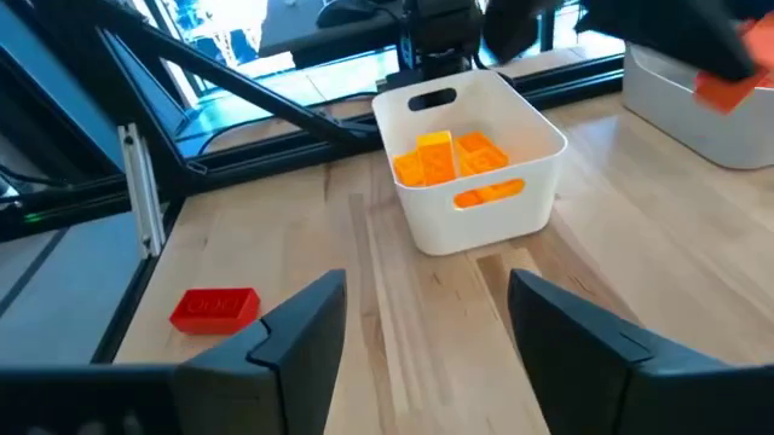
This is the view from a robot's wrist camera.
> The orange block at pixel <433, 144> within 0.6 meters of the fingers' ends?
yes
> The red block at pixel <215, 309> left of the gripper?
yes
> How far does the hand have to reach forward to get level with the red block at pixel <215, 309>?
174 millimeters forward.
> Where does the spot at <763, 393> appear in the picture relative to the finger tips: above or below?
Below.
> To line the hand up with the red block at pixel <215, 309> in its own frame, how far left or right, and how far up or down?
156 millimeters left, 125 millimeters down.
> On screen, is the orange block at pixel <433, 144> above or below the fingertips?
Above.
